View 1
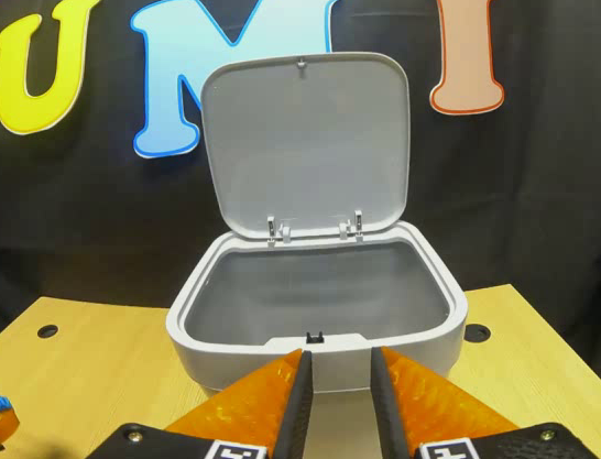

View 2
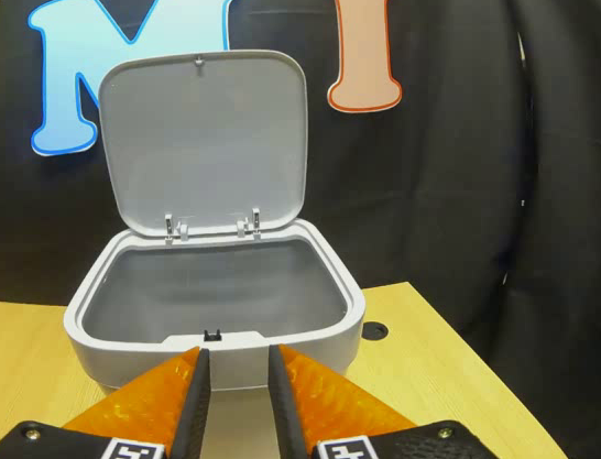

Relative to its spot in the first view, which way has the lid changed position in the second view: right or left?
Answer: left
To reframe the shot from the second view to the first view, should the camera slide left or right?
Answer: left
